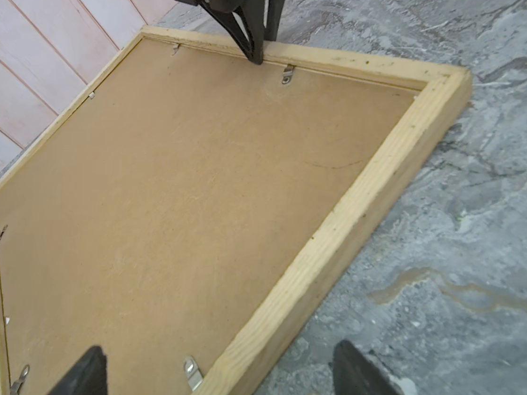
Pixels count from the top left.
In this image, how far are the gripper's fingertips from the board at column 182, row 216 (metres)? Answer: 0.148 m.
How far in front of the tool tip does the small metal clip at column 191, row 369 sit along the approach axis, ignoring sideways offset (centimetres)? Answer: 5.0 cm.
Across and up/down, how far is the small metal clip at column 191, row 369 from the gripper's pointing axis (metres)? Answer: Left 0.013 m, down 0.076 m.
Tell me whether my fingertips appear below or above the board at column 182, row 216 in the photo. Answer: Below.
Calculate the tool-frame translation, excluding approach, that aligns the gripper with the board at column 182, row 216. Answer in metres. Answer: Left 0.025 m, down 0.042 m.
